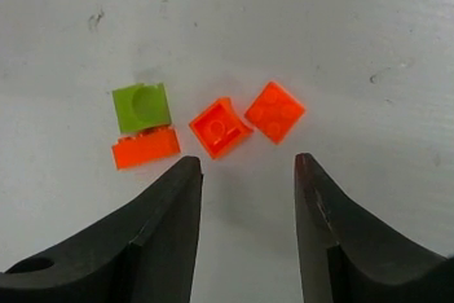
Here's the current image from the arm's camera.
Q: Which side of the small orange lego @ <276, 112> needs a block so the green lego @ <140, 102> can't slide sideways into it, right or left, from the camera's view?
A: left
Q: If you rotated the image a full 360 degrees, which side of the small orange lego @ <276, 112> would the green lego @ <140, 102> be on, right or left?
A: left
